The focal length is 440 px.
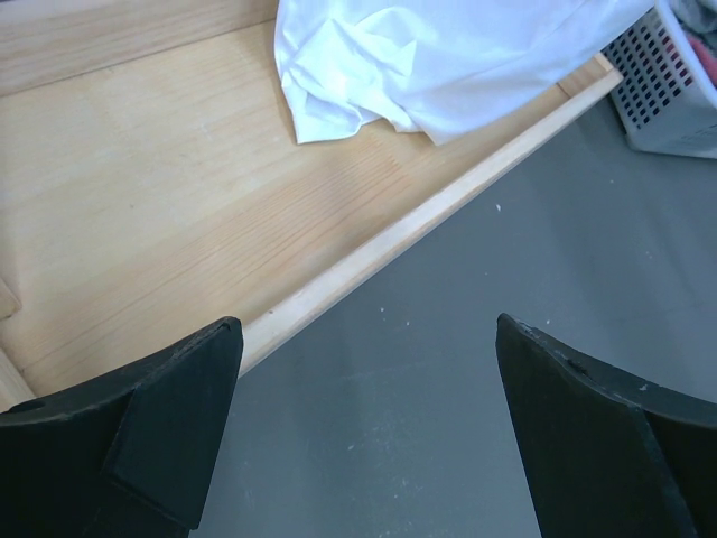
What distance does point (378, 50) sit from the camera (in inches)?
13.64

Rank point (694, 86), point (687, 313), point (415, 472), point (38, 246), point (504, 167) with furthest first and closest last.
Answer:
point (687, 313)
point (694, 86)
point (504, 167)
point (415, 472)
point (38, 246)

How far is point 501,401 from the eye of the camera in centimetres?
31.4

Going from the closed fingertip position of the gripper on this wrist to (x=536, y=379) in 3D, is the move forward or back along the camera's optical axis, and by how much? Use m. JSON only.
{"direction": "back", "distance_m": 0.037}

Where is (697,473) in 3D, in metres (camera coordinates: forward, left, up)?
(0.057, -0.044, -0.027)

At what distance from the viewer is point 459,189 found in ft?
0.995

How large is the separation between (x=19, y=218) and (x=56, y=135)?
5.8cm

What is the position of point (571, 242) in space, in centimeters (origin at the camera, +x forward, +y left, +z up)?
(40.3, -19.2, 2.5)

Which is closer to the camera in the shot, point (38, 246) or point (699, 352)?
point (38, 246)

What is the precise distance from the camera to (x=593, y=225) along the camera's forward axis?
1.389 feet

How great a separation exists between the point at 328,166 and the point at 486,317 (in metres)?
0.167

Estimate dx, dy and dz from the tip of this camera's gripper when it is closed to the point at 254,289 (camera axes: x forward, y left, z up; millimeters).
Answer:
(125, 69, 7)

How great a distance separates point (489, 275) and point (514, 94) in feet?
0.462

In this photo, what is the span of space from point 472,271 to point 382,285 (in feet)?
0.266

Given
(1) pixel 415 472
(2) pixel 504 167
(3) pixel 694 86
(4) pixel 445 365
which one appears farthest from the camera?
(3) pixel 694 86

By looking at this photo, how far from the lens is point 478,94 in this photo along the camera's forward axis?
0.927 ft

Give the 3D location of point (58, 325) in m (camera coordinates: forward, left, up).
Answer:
(0.229, 0.161, -0.029)

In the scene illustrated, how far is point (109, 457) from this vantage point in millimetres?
75

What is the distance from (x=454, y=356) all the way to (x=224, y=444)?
0.163m

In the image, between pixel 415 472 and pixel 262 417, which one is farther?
pixel 415 472

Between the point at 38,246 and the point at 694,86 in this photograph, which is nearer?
the point at 38,246

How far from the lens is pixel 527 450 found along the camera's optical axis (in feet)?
0.394

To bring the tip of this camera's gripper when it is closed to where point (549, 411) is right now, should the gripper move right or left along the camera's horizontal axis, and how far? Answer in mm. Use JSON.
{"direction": "right", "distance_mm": 44}

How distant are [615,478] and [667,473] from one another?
1.5 cm

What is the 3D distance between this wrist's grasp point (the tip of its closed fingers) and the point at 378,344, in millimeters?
150

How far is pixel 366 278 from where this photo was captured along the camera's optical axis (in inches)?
11.53

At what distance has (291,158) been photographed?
319 millimetres
